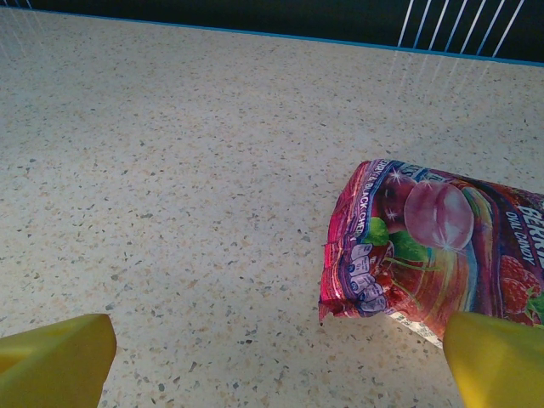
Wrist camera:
Q1. Which is closer: the spot at (438, 160), the spot at (191, 379)? Tell me briefly.
A1. It looks like the spot at (191, 379) is nearer.

Q2. Order the spot at (325, 376) and the spot at (93, 197) by distance to the camera: which is closest? Tell me briefly.
A2. The spot at (325, 376) is closer to the camera.

Q3. Depth-wise, which is further back, the spot at (425, 152) or the spot at (85, 302)? Tell me briefly.
A3. The farther one is the spot at (425, 152).

Q4. Need depth of the spot at (426, 379) from the camera. Answer in millimetres. Tell me briefly.
A4. 152 mm.

